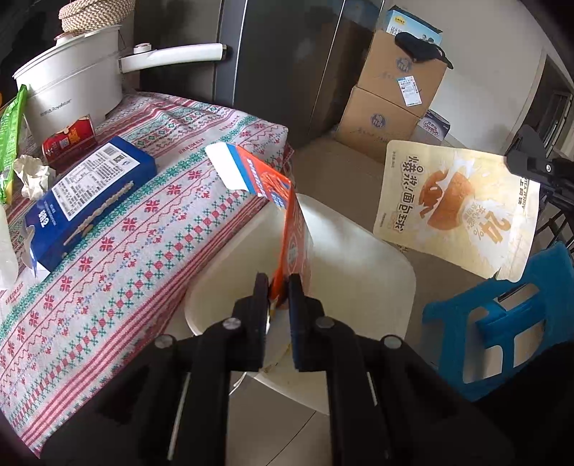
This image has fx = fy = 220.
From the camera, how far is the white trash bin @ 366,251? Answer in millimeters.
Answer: 286 millimetres
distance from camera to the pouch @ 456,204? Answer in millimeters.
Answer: 126 millimetres
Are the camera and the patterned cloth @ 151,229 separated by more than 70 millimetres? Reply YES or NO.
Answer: YES
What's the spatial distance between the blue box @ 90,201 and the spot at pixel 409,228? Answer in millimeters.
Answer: 272 millimetres
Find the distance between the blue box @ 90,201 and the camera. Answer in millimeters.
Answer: 143 millimetres
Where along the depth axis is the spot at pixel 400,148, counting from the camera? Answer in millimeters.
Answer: 162 millimetres
